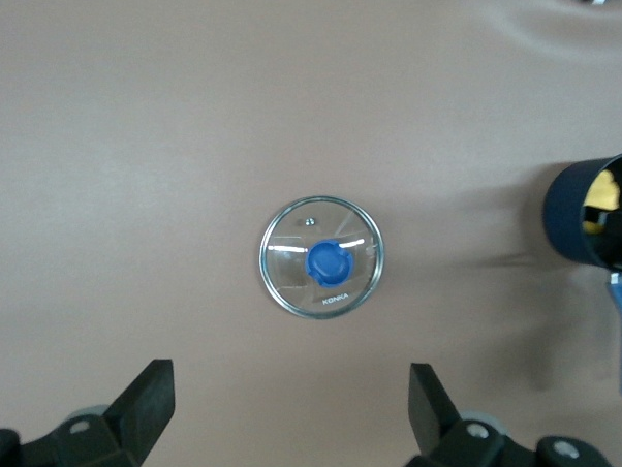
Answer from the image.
[request] Next, the distance between pixel x=461, y=341 and pixel x=116, y=391. Answer in centimeters. A rough figure will do. Leave out the unit.
[reply] 49
[request] What distance is pixel x=461, y=341 from the camera at (centimeters)? A rough figure will do. Leave out the unit.
[reply] 60
[request] If I'm looking through this camera, how far away is pixel x=97, y=1 (centimeters)? A rough figure will do. Leave out the unit.
[reply] 50
[request] please estimate depth for pixel x=71, y=454
Answer in centimeters. A rough figure will do. Leave out the unit.
[reply] 10
[request] What's the z-distance of pixel x=172, y=153 from the camera (centimeters)? A rough figure will do. Leave out the unit.
[reply] 52
[request] Is pixel x=307, y=364 less than 100 centimetres from the camera? Write 1 for yes and 0 for no.
[reply] 1
